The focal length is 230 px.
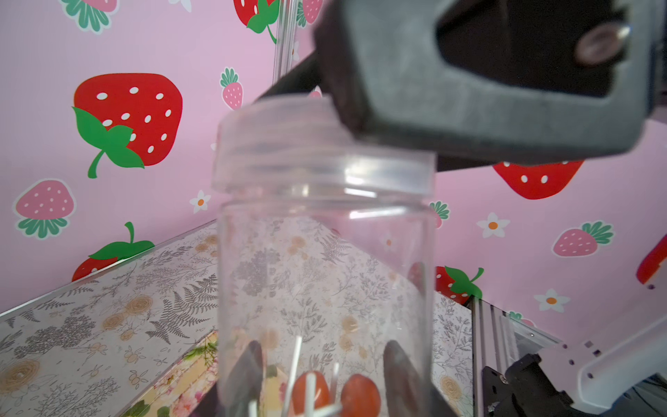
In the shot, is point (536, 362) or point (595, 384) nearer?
point (595, 384)

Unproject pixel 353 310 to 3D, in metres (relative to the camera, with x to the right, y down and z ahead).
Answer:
(0.009, 0.028, 0.074)

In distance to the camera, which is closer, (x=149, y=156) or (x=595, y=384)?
(x=595, y=384)

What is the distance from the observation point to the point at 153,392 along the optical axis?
1.085ft

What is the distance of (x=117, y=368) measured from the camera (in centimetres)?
34.8

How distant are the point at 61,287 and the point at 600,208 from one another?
3.415 ft

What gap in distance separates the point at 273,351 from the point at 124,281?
0.561 m

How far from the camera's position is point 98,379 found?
33.3 cm

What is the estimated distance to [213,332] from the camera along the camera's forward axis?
1.362 ft

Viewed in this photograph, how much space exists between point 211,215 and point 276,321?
2.269 feet

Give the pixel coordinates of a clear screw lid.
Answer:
(324, 158)

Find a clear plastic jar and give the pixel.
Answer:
(324,270)

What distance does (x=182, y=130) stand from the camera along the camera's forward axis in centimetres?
52.8

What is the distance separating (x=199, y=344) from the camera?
1.298 ft

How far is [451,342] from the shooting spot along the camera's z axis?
0.496 metres

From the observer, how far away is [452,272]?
63.2 cm

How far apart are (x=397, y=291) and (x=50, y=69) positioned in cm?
54.8

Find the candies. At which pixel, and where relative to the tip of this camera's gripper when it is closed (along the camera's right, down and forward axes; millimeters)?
[324, 393], offset (0, -10, -38)

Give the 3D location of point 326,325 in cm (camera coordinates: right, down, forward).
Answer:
(0.0, 3.0, 6.9)

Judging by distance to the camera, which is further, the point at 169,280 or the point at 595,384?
the point at 169,280
